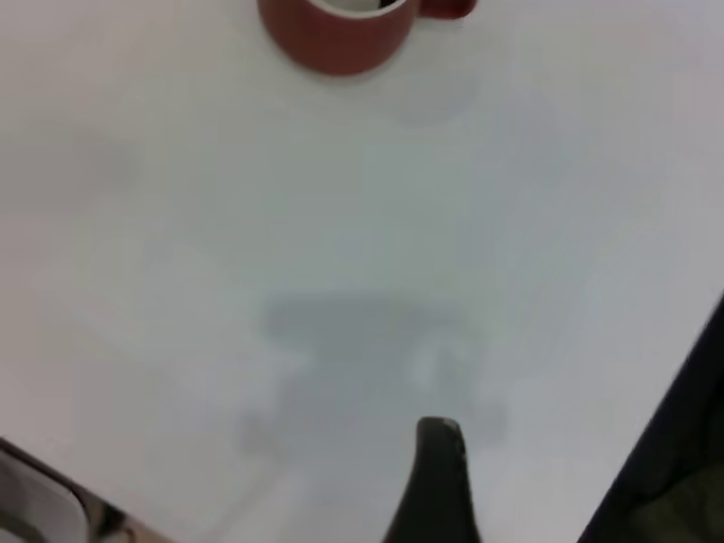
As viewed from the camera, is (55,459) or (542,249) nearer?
(55,459)

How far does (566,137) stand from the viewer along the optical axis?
44.5cm

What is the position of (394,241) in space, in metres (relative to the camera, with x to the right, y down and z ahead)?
(0.024, -0.022, 0.425)

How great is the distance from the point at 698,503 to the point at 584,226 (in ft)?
0.863

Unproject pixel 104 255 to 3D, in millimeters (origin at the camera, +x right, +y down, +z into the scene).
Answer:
(-145, -13, 399)

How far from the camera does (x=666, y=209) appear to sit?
1.486ft

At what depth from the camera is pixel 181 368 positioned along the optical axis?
0.403 metres

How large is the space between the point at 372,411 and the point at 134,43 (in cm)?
26.1

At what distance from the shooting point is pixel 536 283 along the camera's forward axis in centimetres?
43.7

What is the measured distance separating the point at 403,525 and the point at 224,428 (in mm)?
328

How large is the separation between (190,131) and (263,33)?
7.5cm

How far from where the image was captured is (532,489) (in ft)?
1.416

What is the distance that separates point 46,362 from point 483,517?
0.274 m

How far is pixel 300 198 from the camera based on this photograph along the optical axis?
0.418 m

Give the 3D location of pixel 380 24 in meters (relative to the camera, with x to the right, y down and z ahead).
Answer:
(0.013, -0.129, 0.353)

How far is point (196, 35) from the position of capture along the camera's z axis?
415 millimetres

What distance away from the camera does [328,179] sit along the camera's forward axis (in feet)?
1.382

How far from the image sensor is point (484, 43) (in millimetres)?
441

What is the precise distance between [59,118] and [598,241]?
337mm

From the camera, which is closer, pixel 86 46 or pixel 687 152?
pixel 86 46
